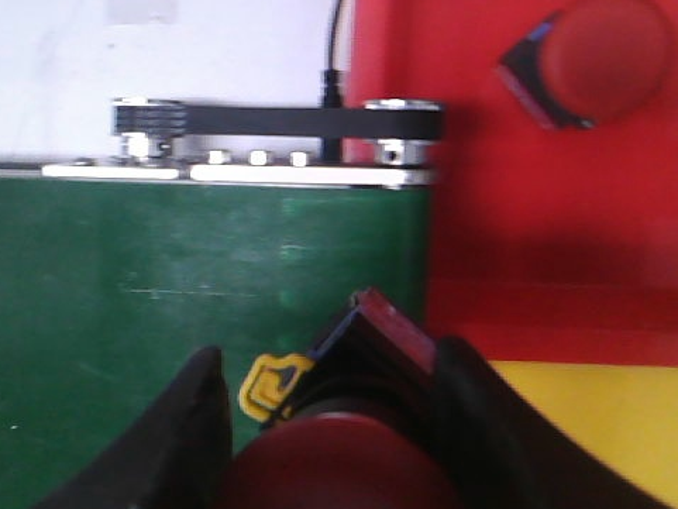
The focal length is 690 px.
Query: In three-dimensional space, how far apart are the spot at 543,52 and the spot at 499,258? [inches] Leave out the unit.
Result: 4.0
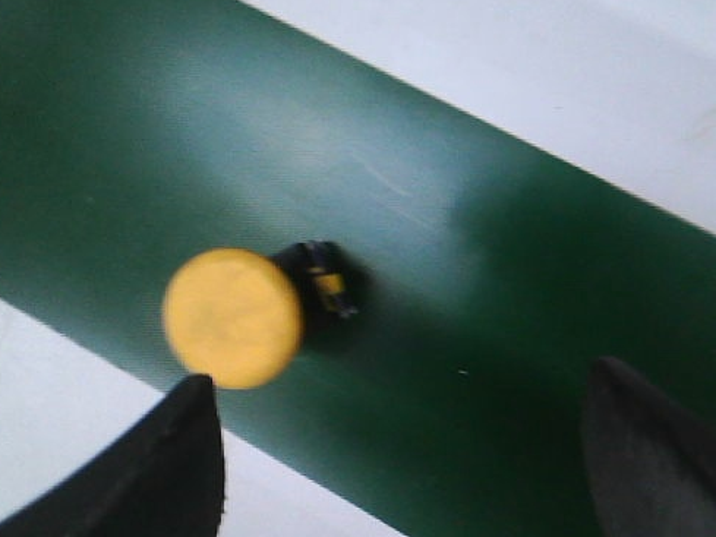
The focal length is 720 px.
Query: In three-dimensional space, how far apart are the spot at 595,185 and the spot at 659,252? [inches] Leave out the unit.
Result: 1.2
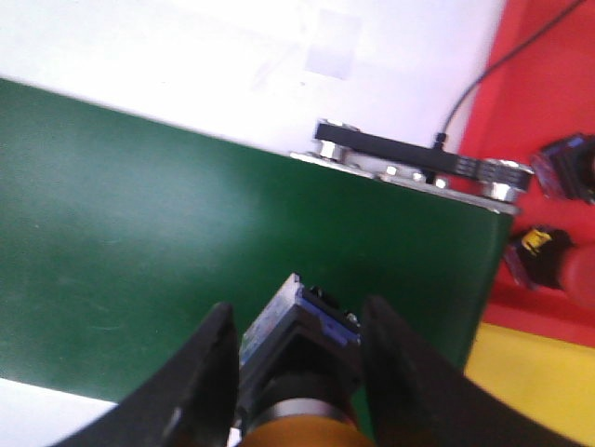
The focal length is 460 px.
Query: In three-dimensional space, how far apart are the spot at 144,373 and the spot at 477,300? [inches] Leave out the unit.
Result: 7.1
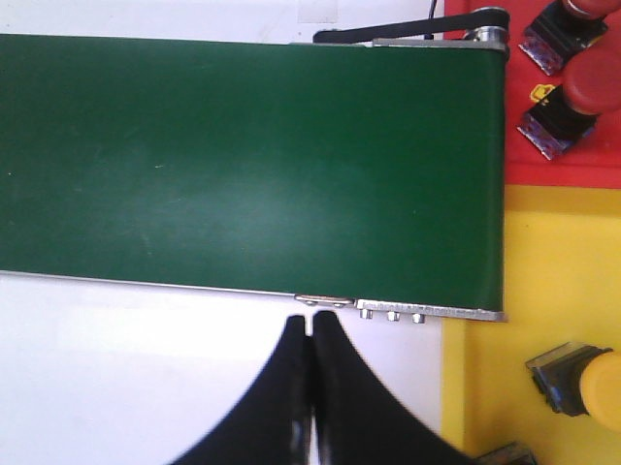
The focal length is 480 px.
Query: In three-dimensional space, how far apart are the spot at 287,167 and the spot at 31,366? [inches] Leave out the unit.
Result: 9.1
